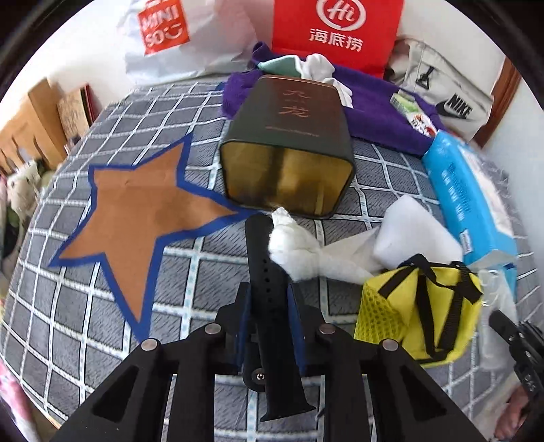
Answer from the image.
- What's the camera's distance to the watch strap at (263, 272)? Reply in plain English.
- The camera is 5 inches from the watch strap at (263, 272).
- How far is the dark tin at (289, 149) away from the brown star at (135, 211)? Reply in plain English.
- They're about 5 inches apart.
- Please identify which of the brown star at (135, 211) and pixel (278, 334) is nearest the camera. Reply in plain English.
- I'd say pixel (278, 334).
